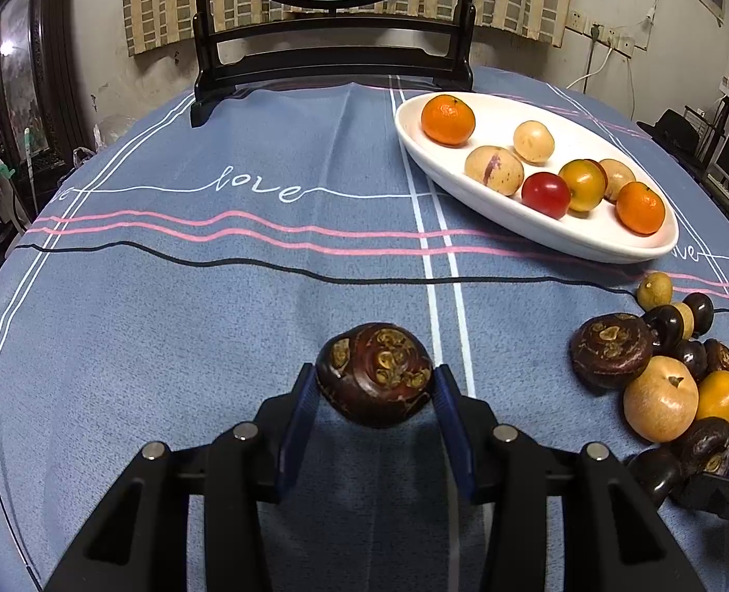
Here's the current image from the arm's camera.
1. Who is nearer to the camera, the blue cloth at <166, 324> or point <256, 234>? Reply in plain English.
It's the blue cloth at <166, 324>.
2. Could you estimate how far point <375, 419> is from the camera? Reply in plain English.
Depth: 4.2 in.
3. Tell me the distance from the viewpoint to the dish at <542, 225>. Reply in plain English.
Somewhere near 5.5 in.
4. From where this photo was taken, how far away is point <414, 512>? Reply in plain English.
Around 3.6 in.
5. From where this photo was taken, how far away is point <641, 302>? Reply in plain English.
Looks like 5.8 in.
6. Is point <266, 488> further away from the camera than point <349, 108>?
No
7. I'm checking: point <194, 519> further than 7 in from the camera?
No
